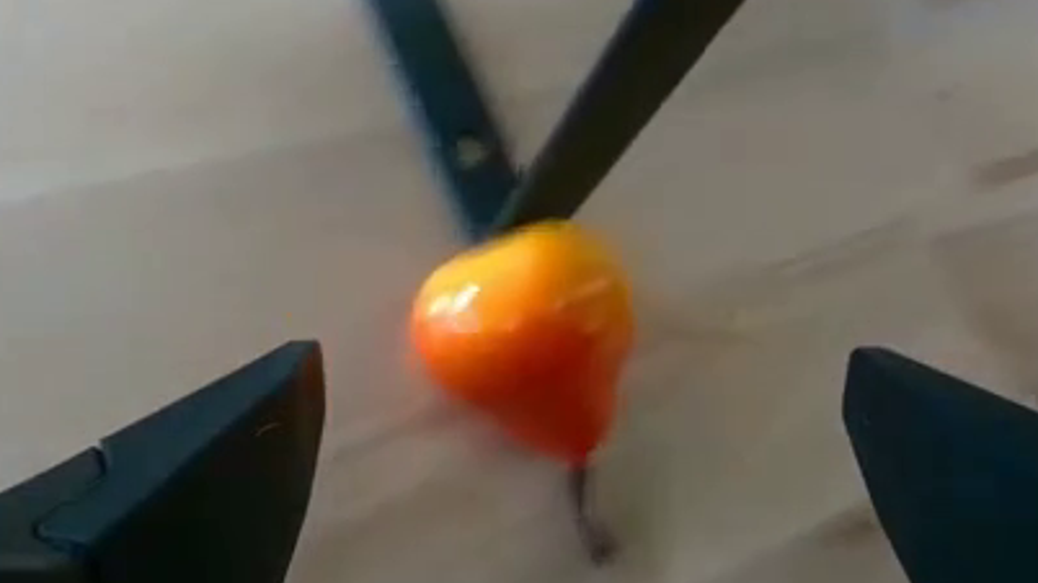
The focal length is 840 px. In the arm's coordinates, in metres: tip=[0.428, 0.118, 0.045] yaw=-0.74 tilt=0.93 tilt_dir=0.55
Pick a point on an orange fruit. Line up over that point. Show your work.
Orange fruit: pixel (525, 321)
Going straight down, the gripper lands at: (562, 407)
Offset right in the image: about -0.008 m
Offset up in the image: about 0.009 m
Image right, in the arm's axes = (cos(yaw), sin(yaw)) = (cos(-0.74), sin(-0.74)) = (0.738, -0.674)
Image up, in the arm's axes = (-sin(yaw), cos(yaw)) = (0.674, 0.738)
Move = offset right * image right + offset up * image up = -0.008 * (0.738, -0.674) + 0.009 * (0.674, 0.738) = (0.000, 0.012) m
Target = tip + move = (0.428, 0.118) + (0.000, 0.012) = (0.428, 0.130) m
Length of the move = sqrt(0.000^2 + 0.012^2) = 0.012 m
Lined up to begin with (within 0.02 m)? 0.012 < 0.02, so yes
